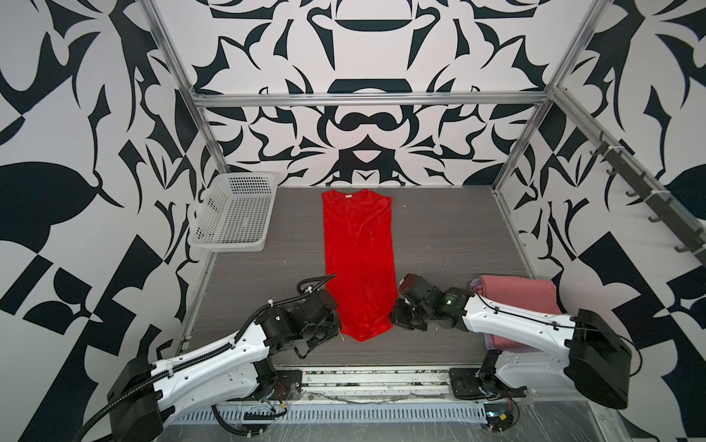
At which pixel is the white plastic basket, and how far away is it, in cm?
(235, 212), 114.3 cm
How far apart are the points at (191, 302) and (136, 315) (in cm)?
23.4
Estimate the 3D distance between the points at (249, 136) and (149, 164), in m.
0.39
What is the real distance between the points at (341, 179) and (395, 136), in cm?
31.6
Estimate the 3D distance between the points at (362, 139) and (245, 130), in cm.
45.1
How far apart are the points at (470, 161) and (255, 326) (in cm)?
104.0
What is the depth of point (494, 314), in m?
0.53
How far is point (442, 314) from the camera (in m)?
0.60
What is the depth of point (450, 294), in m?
0.61
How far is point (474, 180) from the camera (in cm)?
124.8
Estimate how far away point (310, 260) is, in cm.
100.8
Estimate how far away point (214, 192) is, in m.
1.11
